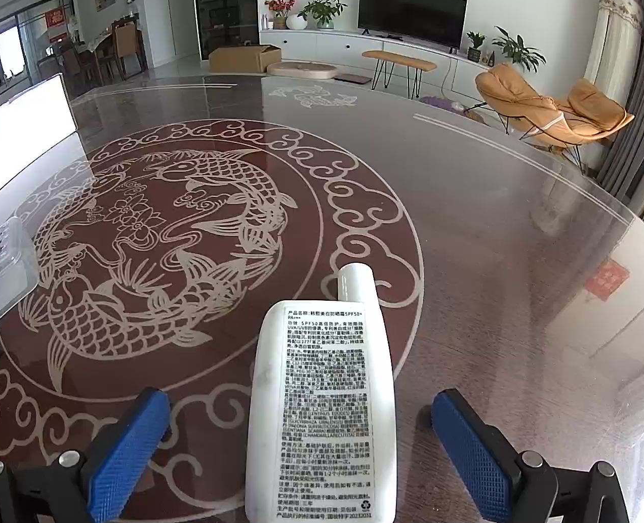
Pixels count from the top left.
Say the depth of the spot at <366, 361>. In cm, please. About 10.9cm
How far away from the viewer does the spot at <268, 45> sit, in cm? About 246.2cm
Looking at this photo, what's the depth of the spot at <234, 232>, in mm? About 179mm
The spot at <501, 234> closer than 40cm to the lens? Yes
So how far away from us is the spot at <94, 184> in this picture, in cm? About 22.5cm
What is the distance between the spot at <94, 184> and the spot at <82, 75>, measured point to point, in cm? About 474.2cm
